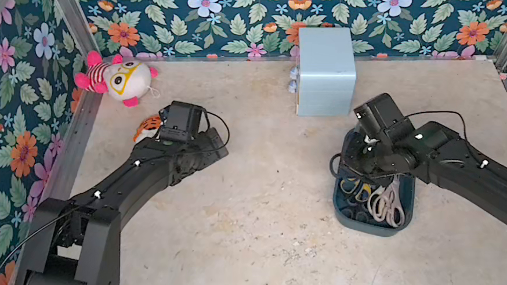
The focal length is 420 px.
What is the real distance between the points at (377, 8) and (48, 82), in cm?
86.6
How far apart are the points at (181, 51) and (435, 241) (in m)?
0.831
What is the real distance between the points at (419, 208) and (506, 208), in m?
0.460
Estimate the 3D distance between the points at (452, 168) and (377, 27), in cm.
69.7
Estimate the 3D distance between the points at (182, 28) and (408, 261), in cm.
81.6
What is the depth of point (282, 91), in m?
1.159
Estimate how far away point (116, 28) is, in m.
1.193
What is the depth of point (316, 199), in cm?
95.9
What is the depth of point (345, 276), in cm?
85.6
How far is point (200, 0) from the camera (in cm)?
112.0
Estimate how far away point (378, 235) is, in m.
0.899
